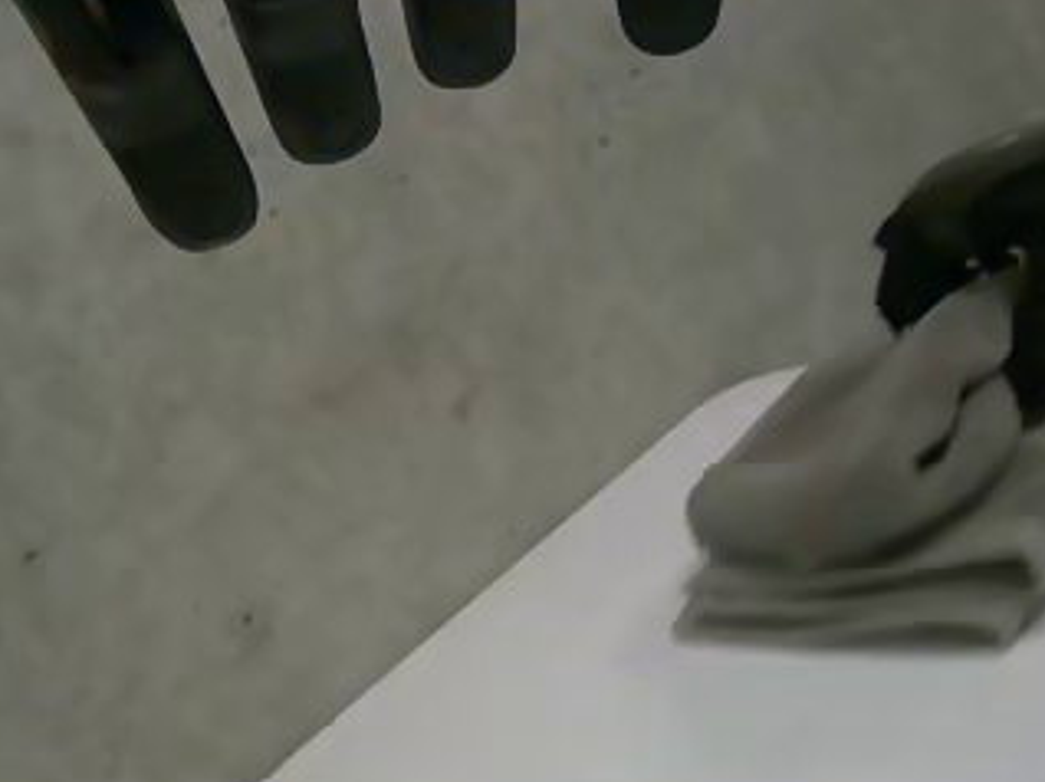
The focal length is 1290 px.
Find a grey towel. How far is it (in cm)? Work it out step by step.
Position in the image: (971, 566)
Edge pixels: (908, 366), (908, 645)
Size in the image = 645 - 366 = 279 px
True size ≈ 11.6 cm
Depth = focal length · true size / size in the image = 1290 · 11.6 / 279 = 53.6 cm
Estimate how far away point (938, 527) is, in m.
0.528
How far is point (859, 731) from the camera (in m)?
0.475
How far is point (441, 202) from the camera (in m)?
0.835
